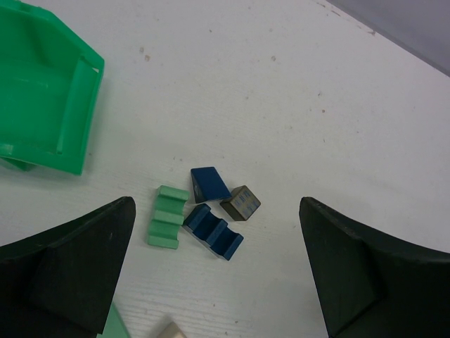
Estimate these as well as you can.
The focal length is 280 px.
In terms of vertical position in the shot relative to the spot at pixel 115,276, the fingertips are further up.
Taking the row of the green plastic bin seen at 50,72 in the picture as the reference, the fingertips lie below it.
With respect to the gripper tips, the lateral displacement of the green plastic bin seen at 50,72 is 17 cm to the left.
